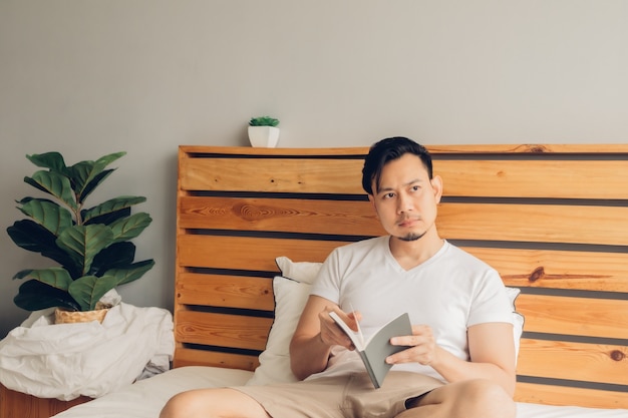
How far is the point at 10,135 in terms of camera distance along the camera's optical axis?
2.71m

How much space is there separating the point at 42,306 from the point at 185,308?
53 cm

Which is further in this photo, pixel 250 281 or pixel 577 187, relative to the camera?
pixel 250 281

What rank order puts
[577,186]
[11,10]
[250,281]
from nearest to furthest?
1. [577,186]
2. [250,281]
3. [11,10]

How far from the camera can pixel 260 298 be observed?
2.20 m

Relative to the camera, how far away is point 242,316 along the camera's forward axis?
2.23 meters

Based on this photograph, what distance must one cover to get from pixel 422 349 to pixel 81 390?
1.29 m

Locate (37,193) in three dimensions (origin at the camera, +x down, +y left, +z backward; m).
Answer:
(-0.07, 1.28, -2.65)

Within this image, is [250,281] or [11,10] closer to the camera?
[250,281]

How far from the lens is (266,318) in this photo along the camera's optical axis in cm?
221

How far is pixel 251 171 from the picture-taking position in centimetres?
221

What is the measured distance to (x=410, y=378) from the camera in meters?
1.46

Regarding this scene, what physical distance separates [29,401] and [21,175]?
109 centimetres

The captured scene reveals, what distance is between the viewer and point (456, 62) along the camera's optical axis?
204 cm

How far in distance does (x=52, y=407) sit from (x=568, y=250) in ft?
6.25

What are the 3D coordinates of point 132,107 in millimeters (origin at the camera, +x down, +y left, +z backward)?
(-444, 794, -2514)

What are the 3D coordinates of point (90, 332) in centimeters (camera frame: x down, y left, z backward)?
(44, 80, -204)

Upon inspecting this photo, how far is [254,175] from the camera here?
2211 mm

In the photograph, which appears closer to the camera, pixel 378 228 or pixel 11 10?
pixel 378 228

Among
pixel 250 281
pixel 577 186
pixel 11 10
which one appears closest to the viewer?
pixel 577 186

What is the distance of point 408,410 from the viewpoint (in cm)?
132

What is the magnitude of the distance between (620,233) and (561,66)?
0.59 meters

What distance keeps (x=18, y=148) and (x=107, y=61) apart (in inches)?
24.2
